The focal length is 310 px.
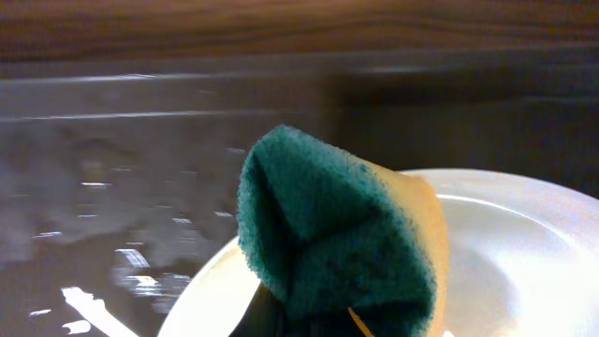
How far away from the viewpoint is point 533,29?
0.094 meters

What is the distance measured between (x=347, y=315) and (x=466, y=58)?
84 mm

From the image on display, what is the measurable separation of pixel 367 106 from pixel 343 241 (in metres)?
0.047

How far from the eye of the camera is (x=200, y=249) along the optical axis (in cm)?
11.3

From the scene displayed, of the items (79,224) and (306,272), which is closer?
(306,272)

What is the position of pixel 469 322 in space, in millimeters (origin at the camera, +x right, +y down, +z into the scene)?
(63, 57, 112)

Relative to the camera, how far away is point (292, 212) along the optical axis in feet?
0.257

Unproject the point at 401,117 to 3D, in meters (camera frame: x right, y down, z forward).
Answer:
(0.033, -0.017, 0.101)

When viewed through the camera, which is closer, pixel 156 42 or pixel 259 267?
pixel 259 267

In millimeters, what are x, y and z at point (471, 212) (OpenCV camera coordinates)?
(57, 15, 101)

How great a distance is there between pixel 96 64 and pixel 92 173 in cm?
3.8

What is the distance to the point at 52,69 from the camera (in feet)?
0.337

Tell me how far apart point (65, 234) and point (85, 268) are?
15 mm

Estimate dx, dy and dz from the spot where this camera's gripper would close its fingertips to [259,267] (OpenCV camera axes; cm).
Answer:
(-0.9, -0.9, -1.9)

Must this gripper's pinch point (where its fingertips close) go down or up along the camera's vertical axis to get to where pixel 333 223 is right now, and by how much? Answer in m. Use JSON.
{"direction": "up", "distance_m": 0.020}

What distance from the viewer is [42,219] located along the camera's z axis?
11.3cm

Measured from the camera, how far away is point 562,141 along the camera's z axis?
0.100 m

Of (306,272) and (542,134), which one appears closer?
(306,272)

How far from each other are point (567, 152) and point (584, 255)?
3.5 cm

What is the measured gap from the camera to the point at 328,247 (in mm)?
78

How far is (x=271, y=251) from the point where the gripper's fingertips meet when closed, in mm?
22

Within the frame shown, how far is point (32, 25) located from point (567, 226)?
18.8 cm

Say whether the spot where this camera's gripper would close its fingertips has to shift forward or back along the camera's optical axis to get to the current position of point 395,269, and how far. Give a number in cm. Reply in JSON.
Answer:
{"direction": "back", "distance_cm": 2.0}

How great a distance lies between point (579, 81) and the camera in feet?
0.315

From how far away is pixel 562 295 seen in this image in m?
0.106
